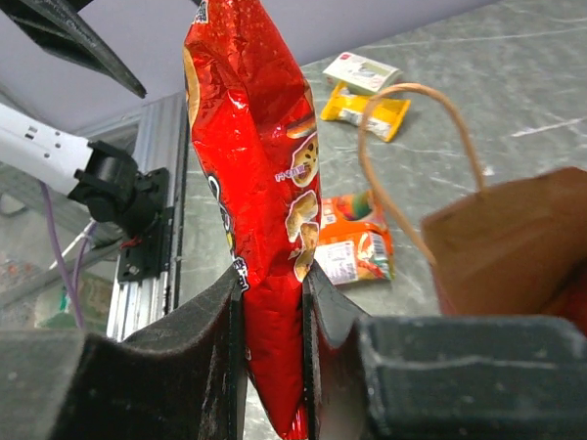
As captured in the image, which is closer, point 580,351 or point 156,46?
point 580,351

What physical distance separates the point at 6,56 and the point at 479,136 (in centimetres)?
78.5

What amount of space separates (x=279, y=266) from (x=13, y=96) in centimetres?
83.5

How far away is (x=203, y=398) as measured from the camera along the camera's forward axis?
7.1 cm

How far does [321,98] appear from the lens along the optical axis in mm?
639

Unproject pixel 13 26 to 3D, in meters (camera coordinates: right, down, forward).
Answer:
(-0.458, -0.316, 0.622)

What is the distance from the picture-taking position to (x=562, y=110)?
0.494 metres

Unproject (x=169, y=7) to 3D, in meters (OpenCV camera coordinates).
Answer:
(-0.203, -0.349, 0.624)

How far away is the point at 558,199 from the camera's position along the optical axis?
0.237 meters

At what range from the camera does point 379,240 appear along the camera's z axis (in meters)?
0.454

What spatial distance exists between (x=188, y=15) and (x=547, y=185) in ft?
2.021

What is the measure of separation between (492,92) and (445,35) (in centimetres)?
15.3

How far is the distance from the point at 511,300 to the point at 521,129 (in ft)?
0.925

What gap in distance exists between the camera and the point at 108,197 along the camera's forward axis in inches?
19.65

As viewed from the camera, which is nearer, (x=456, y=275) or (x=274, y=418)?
(x=274, y=418)

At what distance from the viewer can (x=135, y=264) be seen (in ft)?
1.868

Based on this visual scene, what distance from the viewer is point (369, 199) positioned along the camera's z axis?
49.0cm

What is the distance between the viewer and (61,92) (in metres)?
0.734

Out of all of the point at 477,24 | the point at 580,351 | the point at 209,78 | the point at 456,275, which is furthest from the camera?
the point at 477,24

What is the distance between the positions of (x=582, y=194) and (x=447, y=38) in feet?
1.592

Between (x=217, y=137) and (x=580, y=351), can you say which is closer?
(x=580, y=351)

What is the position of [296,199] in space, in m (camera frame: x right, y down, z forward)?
(0.001, -0.006, 0.115)

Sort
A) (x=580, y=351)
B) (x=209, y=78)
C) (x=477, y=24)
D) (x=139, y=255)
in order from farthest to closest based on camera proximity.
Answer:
(x=477, y=24), (x=139, y=255), (x=209, y=78), (x=580, y=351)
